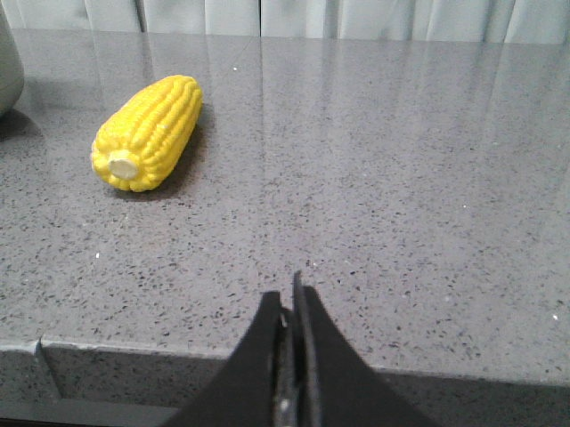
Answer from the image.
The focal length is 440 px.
### Find the distance between point (x=300, y=401) and the camera. In cm, please. Leave out the unit.
9.6

### How far is point (x=40, y=341) from point (x=129, y=256)? In cm, please. Leave out the unit.
6.0

### Estimate how far from the lens point (x=46, y=114) is. In cm, please. Leave out the unit.
41.3

### Can you measure point (x=46, y=114) to point (x=300, y=401)? In cm, please. Leave out the unit.
40.8

### Compute the depth of point (x=220, y=378) in camera coordinates. In cm, please. Leave out the unit.
7.5

### Point (x=220, y=378) from point (x=45, y=335), distance? In cm, please. Leave out the unit.
15.0

### please estimate depth for point (x=45, y=335)
In cm, please. Leave out the unit.
19.1

